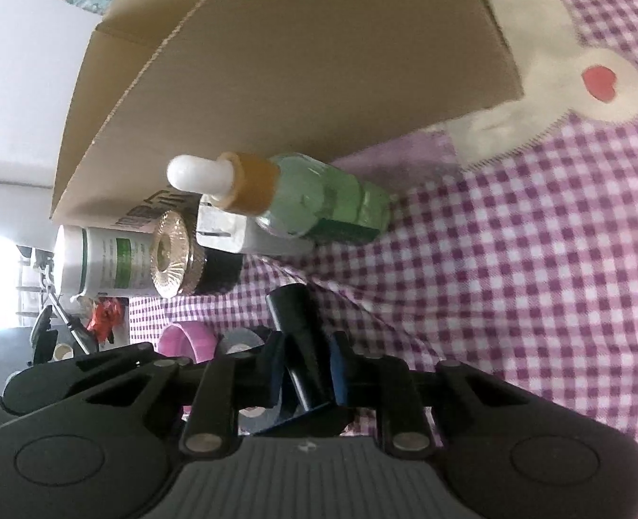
The black tube at [299, 335] is how far from the camera?
6.1 inches
Compared with the point at [548, 0], is the point at [141, 379] closer to the camera?
yes
depth of the purple checked cloth at [525, 288]
4.8 inches
Find out if the point at [84, 336] is farther than 70 inches from the camera
no
Give me the depth of the point at [239, 367].
3.7 inches
